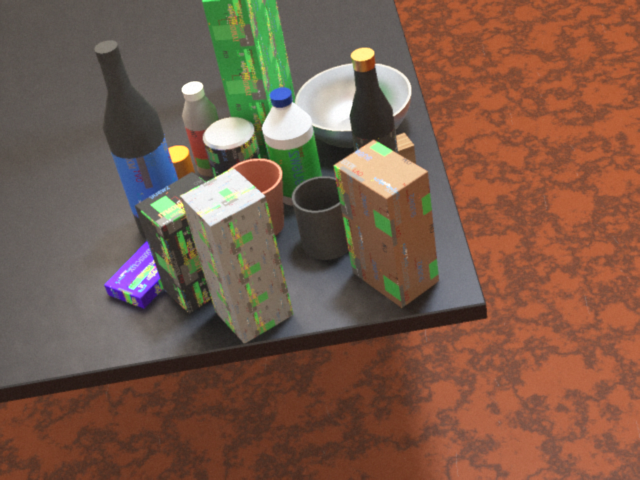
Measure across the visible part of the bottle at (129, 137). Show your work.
Actual size ≈ 7.3 cm
Opposite edges: (109, 145), (161, 127)
Size in the image = √((161 - 109)² + (145 - 127)²) = 55 px
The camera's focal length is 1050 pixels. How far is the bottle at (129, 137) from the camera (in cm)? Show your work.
Depth = focal length · actual size / size in the image = 1050 · 7.3 / 55 = 139.4 cm
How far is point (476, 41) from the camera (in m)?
3.027
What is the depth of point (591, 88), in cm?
277.8
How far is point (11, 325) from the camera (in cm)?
142.7
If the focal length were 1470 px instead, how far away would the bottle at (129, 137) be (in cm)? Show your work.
Depth = focal length · actual size / size in the image = 1470 · 7.3 / 55 = 195.1 cm
